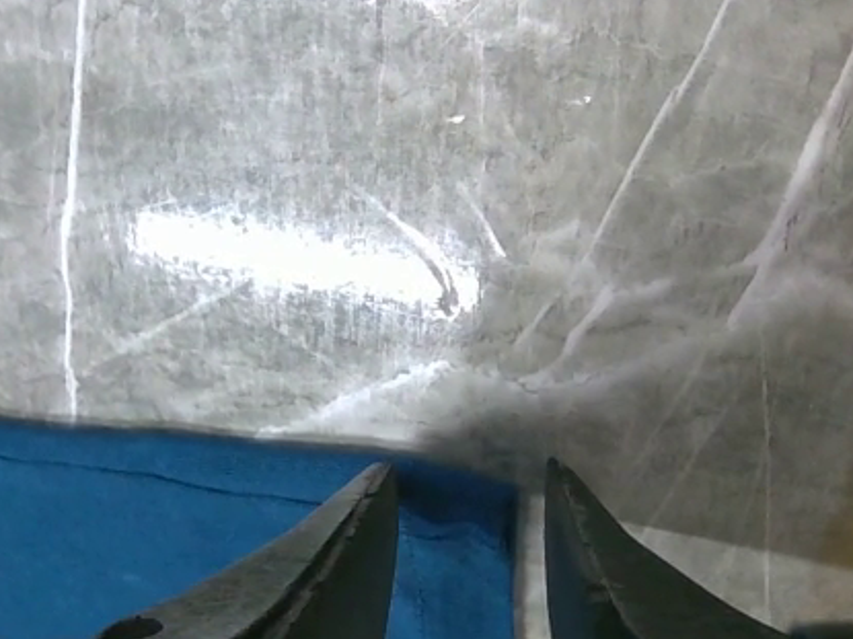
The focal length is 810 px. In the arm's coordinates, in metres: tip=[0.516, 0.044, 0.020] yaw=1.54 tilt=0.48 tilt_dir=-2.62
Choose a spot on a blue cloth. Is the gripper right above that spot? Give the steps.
Blue cloth: at (25, 533)
Going straight down, the gripper lands at: (476, 468)
Error right in the picture ≈ -0.115 m
Error up in the picture ≈ -0.038 m
Picture right, in the arm's axes = (cos(yaw), sin(yaw)) = (cos(1.54), sin(1.54)) = (0.031, 1.000)
Picture up, in the arm's axes = (-sin(yaw), cos(yaw)) = (-1.000, 0.031)
Move = error right × picture right + error up × picture up = -0.115 × (0.031, 1.000) + (-0.038) × (-1.000, 0.031) = (0.034, -0.116) m
New position = tip + move = (0.516, 0.044) + (0.034, -0.116) = (0.550, -0.072) m
Distance to move = √(0.034² + (-0.116)²) = 0.121 m
Lined up (within 0.02 m)? 0.121 ≥ 0.02, so no
